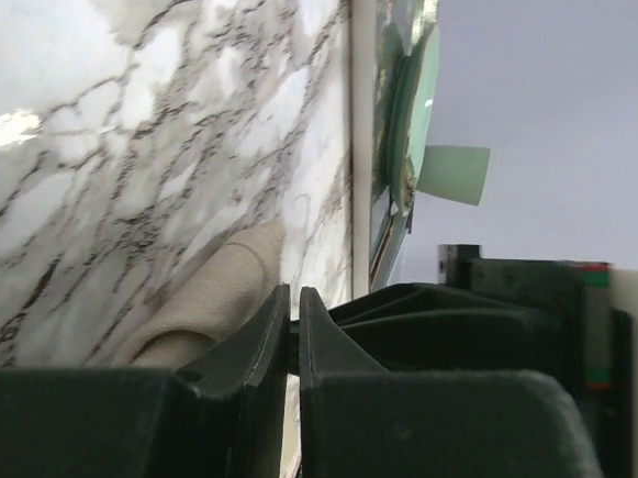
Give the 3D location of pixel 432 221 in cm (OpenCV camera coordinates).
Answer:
(20.1, -3.1, 76.7)

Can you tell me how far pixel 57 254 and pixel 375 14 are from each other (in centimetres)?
22.7

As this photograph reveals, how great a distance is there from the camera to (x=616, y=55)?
1.763ft

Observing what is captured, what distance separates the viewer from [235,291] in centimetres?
14.2

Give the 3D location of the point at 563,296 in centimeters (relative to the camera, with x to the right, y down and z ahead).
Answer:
(6.1, 1.4, 10.7)

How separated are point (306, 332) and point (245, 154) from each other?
0.093 metres

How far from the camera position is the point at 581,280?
10.3cm

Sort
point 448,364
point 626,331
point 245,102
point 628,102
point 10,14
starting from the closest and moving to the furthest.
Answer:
1. point 10,14
2. point 626,331
3. point 448,364
4. point 245,102
5. point 628,102

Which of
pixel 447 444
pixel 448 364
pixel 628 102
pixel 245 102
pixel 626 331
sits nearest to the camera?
pixel 447 444

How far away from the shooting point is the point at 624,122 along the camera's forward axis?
574 mm

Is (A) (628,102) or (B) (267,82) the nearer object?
(B) (267,82)

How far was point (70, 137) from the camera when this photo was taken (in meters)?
0.093

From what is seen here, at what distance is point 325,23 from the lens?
0.228m

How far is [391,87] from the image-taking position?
0.387 m

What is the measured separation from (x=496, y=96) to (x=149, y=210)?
604 mm

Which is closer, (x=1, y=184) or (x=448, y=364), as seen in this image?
(x=1, y=184)

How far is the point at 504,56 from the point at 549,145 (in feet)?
0.479

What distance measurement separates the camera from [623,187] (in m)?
0.621

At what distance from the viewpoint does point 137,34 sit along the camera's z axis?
10.6 centimetres

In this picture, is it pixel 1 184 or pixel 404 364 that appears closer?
pixel 1 184

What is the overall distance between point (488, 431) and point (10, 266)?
3.65 inches

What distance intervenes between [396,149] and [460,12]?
11.91 inches

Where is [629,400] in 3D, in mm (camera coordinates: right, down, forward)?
(73, 38, 100)
